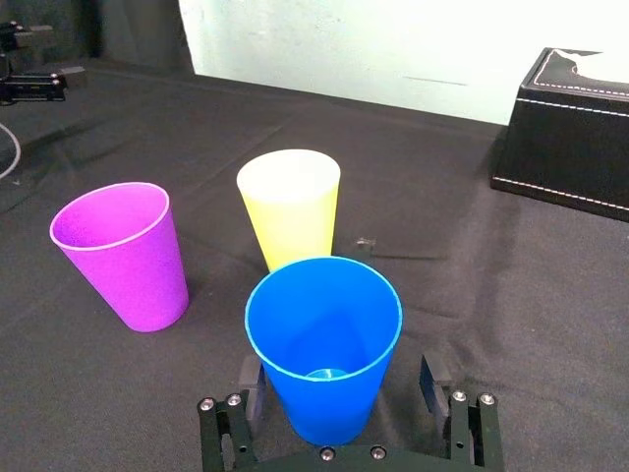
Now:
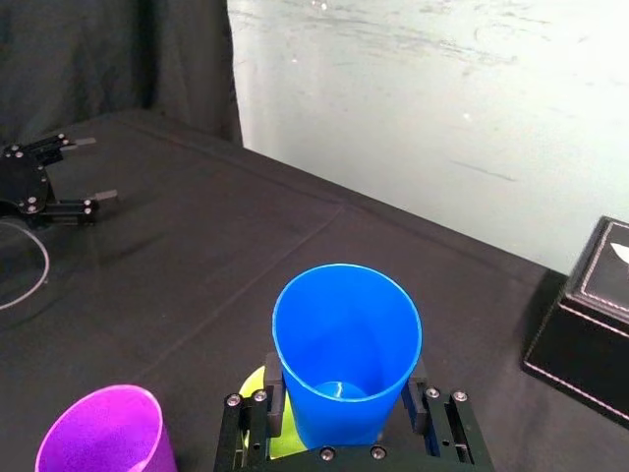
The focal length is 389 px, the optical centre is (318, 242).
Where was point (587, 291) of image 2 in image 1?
[539, 82]
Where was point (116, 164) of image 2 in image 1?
[72, 98]
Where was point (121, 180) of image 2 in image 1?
[80, 108]
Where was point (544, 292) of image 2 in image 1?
[503, 140]
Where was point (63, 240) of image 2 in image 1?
[28, 154]
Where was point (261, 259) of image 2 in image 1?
[237, 145]
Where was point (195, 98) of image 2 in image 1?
[144, 47]
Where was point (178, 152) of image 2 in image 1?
[136, 84]
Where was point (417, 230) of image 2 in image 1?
[381, 113]
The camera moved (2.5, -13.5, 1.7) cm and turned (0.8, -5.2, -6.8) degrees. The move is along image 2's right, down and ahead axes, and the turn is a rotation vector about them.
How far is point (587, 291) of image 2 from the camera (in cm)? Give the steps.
Match in image 1: (539, 82)
Lens distortion: small
With the camera's turn undone = (539, 82) rotated by (-0.8, 5.2, 6.8) degrees = (606, 110)
Disparity in y = 110 − 291 = -181 px
Pixels from centre = 110 − 242 = -132 px
Depth = (focal length × move down − pixels from centre × move ahead) / disparity = (389 × (-13.5) − (-132) × 1.7) / (-181) = (-5251.5 − (-224.4)) / (-181) = -5027.1 / (-181) = 27.8 cm
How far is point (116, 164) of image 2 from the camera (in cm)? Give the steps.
Match in image 1: (72, 98)
Lens distortion: small
With the camera's turn undone = (72, 98) rotated by (-0.8, 5.2, 6.8) degrees = (137, 86)
Disparity in y = 86 − 164 = -78 px
Pixels from centre = 86 − 242 = -156 px
Depth = (focal length × move down − pixels from centre × move ahead) / disparity = (389 × (-13.5) − (-156) × 1.7) / (-78) = (-5251.5 − (-265.2)) / (-78) = -4986.3 / (-78) = 63.9 cm
